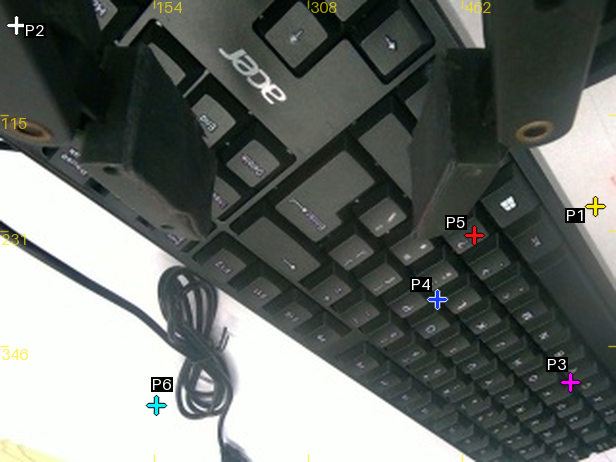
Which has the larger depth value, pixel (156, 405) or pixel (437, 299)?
pixel (156, 405)
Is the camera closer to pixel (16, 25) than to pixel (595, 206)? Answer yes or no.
Yes.
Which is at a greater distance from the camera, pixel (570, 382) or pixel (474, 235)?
pixel (570, 382)
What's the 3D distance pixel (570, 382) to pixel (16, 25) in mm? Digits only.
265
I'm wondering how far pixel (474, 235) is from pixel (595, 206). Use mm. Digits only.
63
